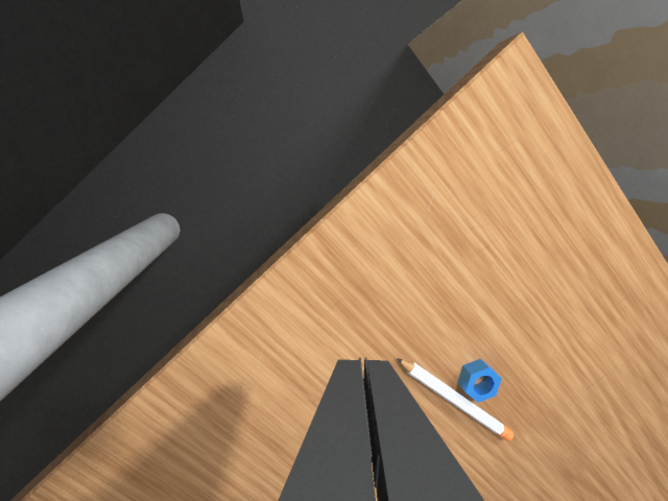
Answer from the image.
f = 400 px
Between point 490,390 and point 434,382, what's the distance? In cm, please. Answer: 4.4
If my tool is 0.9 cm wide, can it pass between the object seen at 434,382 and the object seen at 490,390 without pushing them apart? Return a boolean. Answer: False
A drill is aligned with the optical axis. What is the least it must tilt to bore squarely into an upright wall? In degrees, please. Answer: 74
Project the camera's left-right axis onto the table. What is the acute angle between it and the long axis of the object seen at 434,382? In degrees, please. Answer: 39
